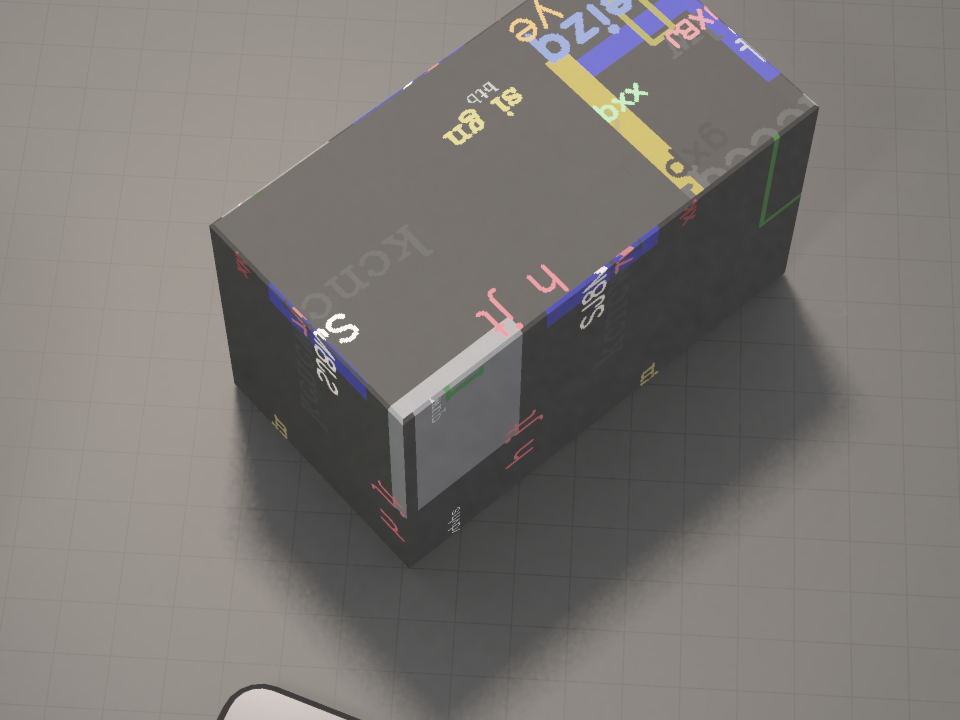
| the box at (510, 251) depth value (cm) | 58 |
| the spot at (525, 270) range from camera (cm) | 58 |
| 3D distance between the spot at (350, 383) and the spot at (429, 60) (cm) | 15 |
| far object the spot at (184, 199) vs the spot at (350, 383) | spot at (184, 199) |
